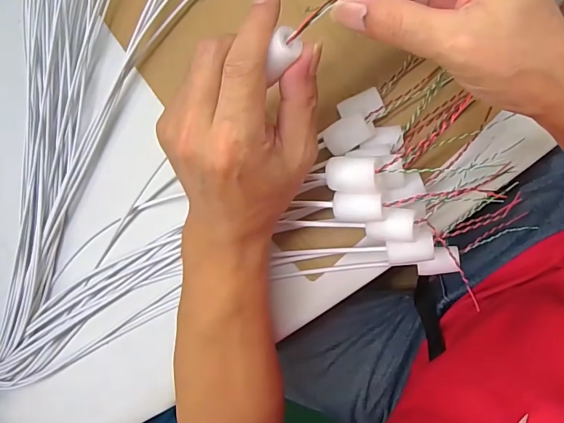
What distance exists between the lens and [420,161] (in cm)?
33.0

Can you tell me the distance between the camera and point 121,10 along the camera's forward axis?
0.393 meters

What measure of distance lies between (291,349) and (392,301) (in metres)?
0.141

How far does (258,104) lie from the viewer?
0.708 feet

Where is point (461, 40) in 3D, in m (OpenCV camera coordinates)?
(0.072, -0.070, 0.163)

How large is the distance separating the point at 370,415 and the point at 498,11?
0.480 m

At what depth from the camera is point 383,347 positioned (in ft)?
1.646

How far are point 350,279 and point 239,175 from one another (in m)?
0.164

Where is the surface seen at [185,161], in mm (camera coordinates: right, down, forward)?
(-51, -25, 232)

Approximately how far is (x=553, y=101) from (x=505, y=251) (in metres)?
0.313

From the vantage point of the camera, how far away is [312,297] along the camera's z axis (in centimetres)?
35.8

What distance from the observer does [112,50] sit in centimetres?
39.7

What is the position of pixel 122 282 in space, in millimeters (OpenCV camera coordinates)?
(-153, 68, 401)

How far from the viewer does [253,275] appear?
294mm

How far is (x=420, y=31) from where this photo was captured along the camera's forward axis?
0.559ft

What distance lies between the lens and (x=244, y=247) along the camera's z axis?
11.02 inches
